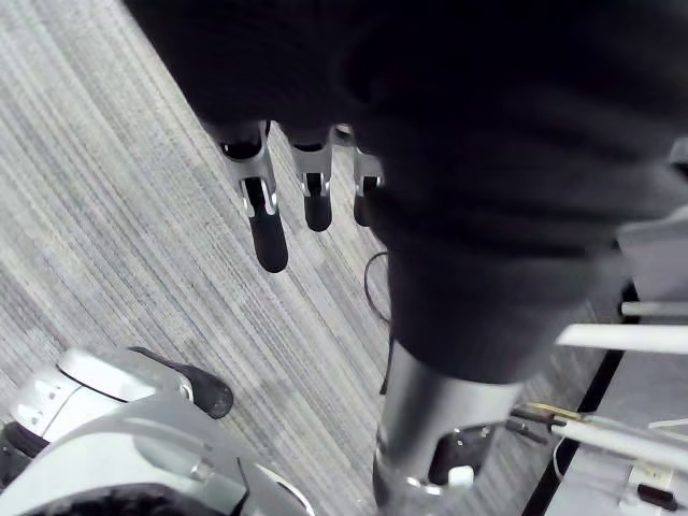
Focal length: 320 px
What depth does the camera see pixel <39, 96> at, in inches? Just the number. 16.6
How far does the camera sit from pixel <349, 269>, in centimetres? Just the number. 66.0
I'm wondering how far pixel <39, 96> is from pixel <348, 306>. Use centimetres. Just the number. 54.9
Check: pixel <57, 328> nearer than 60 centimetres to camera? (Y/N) Y
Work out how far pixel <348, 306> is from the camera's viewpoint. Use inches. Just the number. 25.6
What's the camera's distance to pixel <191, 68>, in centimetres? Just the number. 6.8
